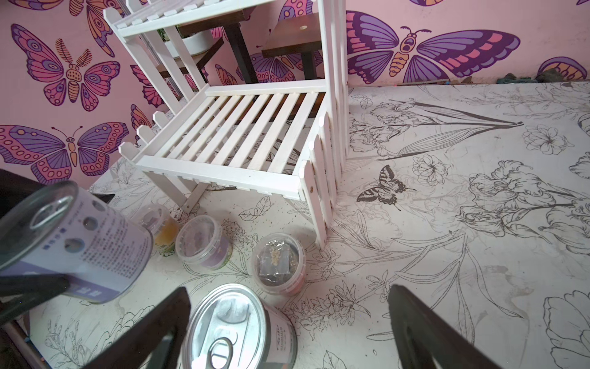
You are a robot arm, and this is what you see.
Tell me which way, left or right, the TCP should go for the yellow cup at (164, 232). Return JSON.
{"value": "left"}
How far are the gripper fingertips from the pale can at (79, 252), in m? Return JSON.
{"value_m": 0.180}
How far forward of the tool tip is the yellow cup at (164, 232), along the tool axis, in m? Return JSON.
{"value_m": 0.218}
